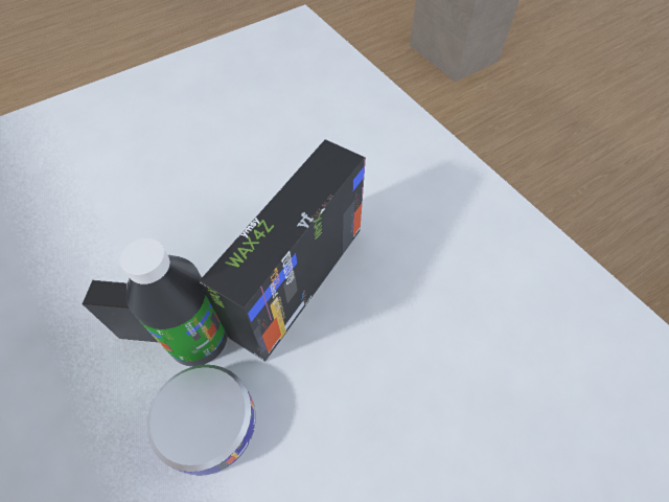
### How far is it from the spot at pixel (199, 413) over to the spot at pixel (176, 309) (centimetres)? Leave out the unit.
9.6

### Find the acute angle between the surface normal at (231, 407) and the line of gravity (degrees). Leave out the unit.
0

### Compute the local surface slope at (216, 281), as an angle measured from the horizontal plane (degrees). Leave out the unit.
0

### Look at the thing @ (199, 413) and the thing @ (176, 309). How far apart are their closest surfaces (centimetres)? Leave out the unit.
1.1

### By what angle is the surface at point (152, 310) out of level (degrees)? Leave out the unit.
62

